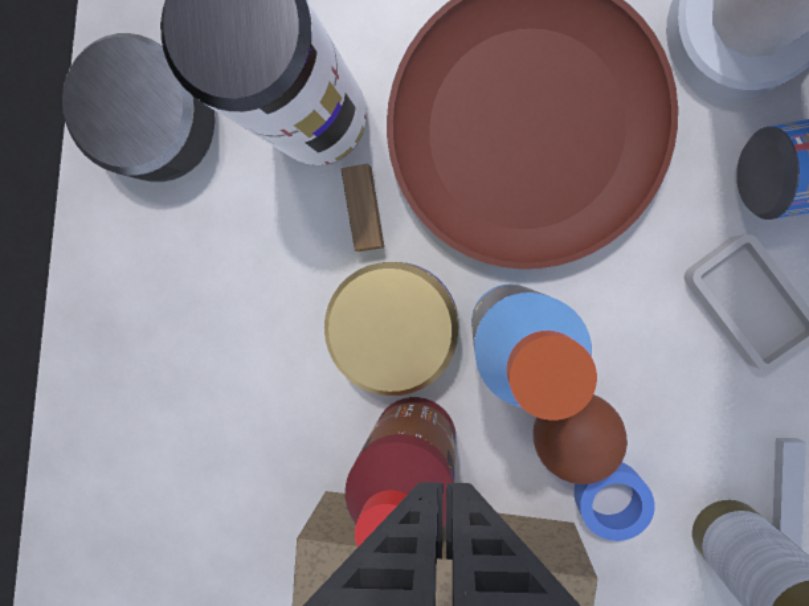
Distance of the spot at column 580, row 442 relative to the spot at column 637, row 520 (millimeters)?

89 millimetres

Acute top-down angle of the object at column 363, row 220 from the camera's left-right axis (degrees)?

81 deg

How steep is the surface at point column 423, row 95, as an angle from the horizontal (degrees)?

23 deg

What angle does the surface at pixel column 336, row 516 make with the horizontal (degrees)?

90 deg

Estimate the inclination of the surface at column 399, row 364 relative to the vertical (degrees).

90 deg

